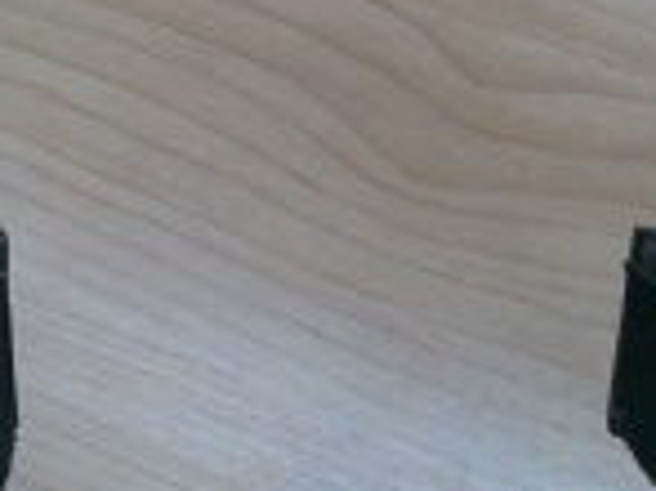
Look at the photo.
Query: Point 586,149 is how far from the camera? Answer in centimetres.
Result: 18.0 cm.
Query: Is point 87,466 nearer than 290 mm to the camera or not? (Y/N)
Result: Y.
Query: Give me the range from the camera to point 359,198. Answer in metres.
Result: 0.173 m.
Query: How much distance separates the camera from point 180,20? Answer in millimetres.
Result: 192 mm.
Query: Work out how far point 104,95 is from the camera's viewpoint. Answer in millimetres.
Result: 182 mm.
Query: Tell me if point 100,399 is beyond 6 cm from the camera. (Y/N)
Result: Y.
